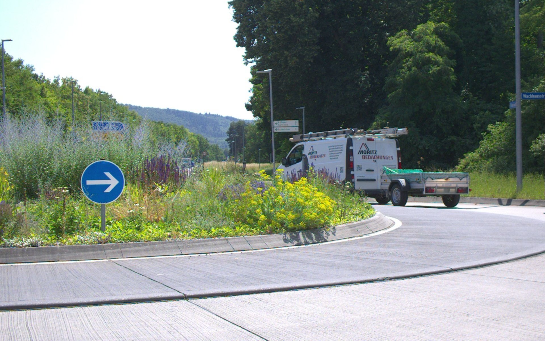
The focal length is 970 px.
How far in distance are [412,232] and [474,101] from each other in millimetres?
48518

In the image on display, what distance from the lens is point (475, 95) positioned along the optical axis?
62873 mm

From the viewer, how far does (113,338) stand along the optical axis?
761 cm

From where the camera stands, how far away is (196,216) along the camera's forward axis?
552 inches

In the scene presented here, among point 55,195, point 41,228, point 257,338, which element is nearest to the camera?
point 257,338

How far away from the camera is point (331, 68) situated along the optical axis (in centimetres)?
6101

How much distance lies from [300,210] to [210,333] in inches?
256

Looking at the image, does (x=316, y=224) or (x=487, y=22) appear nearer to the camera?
(x=316, y=224)

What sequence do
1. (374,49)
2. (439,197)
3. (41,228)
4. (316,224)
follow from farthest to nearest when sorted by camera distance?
(374,49), (439,197), (316,224), (41,228)

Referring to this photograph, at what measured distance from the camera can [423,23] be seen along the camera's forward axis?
57.0 m

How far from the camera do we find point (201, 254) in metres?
12.5

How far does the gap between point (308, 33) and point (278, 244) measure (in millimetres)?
45131

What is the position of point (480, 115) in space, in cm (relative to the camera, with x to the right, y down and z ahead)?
(1115, -271, 5178)

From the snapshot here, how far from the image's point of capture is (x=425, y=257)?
12.3 metres

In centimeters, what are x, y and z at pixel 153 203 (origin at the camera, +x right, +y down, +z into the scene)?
(-180, 56, 1500)

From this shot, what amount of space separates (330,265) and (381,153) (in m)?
16.1

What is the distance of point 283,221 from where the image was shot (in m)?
13.9

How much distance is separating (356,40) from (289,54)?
4.38m

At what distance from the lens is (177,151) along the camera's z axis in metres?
20.6

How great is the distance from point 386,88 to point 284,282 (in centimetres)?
5077

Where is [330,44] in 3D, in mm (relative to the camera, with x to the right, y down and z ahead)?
(4090, -8311, 66249)

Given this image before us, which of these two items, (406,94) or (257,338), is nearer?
(257,338)
